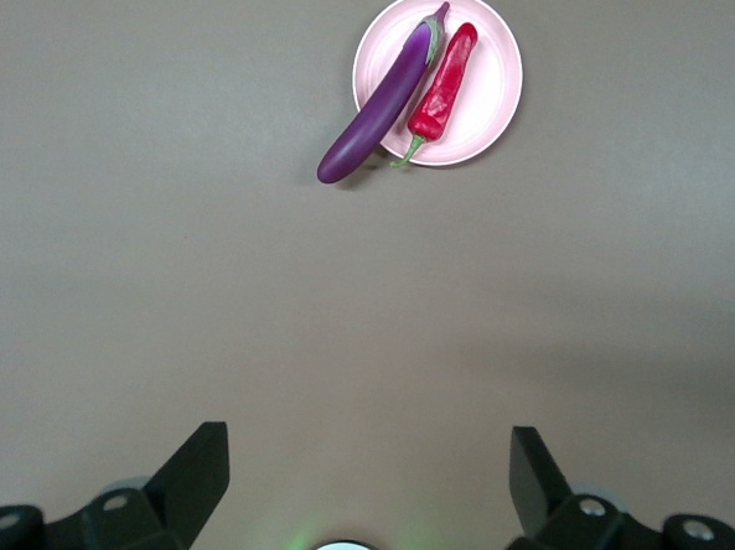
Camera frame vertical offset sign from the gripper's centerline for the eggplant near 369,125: Up.
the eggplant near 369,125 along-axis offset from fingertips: 39 centimetres.
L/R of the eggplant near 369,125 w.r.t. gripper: Left.
